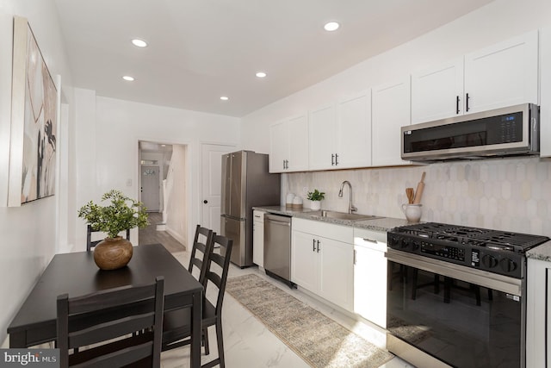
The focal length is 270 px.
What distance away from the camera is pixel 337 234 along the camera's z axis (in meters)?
2.67

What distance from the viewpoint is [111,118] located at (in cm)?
443

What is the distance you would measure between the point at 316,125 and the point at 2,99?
2.85 metres

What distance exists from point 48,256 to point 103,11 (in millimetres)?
1944

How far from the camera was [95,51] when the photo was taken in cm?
285

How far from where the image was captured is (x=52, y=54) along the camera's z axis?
81.6 inches

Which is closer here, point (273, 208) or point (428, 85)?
point (428, 85)

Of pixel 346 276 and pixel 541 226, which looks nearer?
pixel 541 226

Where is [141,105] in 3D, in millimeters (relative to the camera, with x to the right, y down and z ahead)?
(-2293, -1342, 4676)

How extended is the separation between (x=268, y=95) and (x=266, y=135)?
80cm

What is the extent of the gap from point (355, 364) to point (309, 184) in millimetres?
2401

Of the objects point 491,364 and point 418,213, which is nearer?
point 491,364

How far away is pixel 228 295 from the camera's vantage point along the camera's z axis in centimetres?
319

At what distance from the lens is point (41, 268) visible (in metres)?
1.73

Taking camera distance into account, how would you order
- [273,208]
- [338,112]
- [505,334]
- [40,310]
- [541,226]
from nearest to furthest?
[40,310] < [505,334] < [541,226] < [338,112] < [273,208]

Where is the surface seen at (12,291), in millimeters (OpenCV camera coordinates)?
(-1106, 453, 1148)

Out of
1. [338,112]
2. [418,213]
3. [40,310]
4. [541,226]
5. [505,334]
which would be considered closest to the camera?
[40,310]

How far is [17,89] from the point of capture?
1121 mm

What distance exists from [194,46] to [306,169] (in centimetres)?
188

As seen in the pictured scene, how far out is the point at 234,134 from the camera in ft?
18.7

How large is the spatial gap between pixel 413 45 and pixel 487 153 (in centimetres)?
136

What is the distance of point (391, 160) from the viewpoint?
2.50 metres

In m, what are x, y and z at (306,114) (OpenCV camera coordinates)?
(0.40, -0.91, 3.54)
